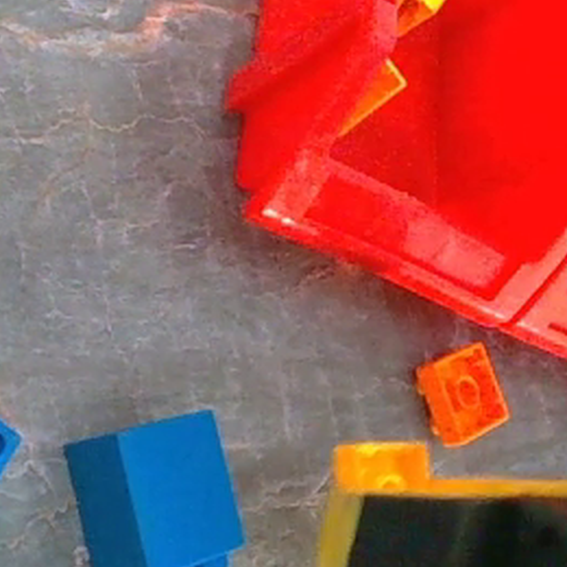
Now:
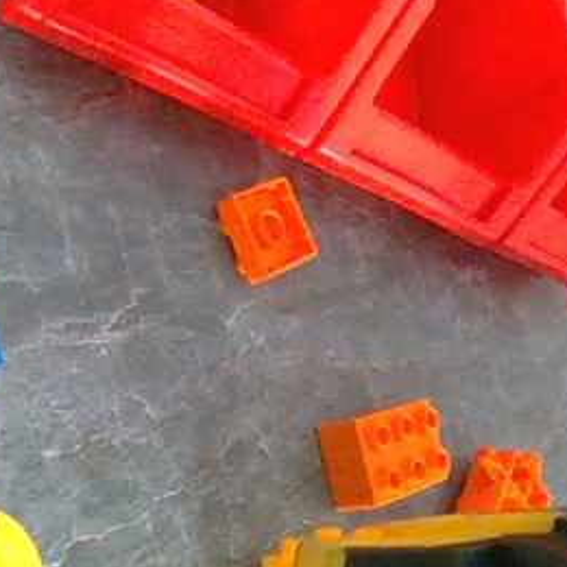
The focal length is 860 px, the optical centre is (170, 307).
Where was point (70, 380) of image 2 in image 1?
[284, 540]
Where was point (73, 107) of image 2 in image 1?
[292, 282]
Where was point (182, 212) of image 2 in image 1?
[383, 376]
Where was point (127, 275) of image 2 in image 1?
[335, 439]
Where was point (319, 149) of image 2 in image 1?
[518, 323]
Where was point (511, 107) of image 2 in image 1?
out of view
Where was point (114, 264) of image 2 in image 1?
[324, 429]
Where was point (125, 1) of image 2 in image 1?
[356, 204]
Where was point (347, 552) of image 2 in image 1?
moved
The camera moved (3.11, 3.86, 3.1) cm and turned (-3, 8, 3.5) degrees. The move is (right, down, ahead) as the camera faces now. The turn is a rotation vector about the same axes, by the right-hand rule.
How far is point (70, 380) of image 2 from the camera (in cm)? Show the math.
Match in image 1: (284, 540)
Lens distortion: small
Corrected for the turn = (284, 540) rotated by (3, -8, -3.5) degrees = (175, 487)
Shift in y = 487 - 380 = 107 px
Pixels from centre = 487 - 307 = 180 px
Depth = (focal length * move down - pixels from centre * move ahead) / shift = (860 * 3.86 - 180 * 3.1) / 107 = (3319.6 - 558) / 107 = 2761.6 / 107 = 25.8 cm
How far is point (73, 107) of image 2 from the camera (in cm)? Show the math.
Match in image 1: (292, 282)
Lens distortion: small
Corrected for the turn = (292, 282) rotated by (3, -8, -3.5) degrees = (168, 234)
Shift in y = 234 - 107 = 127 px
Pixels from centre = 234 - 307 = -73 px
Depth = (focal length * move down - pixels from centre * move ahead) / shift = (860 * 3.86 - (-73) * 3.1) / 127 = (3319.6 - (-226.3)) / 127 = 3545.9 / 127 = 27.9 cm
